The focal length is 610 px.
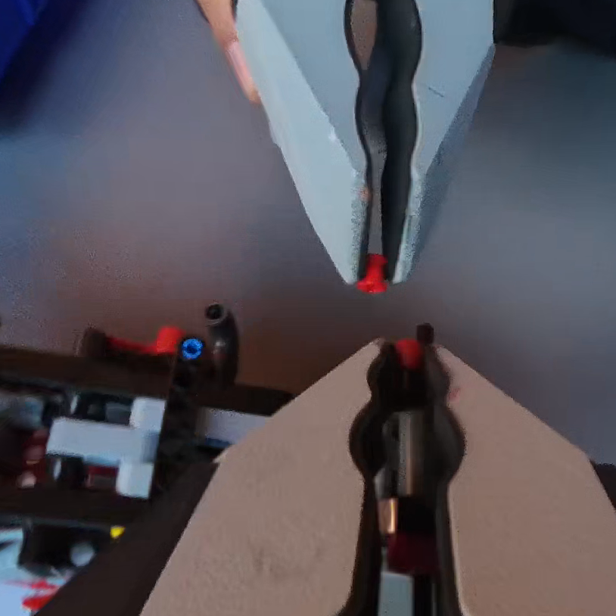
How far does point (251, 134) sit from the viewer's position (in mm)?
307

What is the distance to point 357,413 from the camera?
0.104 m

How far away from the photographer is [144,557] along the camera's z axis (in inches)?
3.12

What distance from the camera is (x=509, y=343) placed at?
0.812ft

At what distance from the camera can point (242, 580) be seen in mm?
74

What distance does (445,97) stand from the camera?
152 mm

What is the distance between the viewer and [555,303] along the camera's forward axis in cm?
25.7
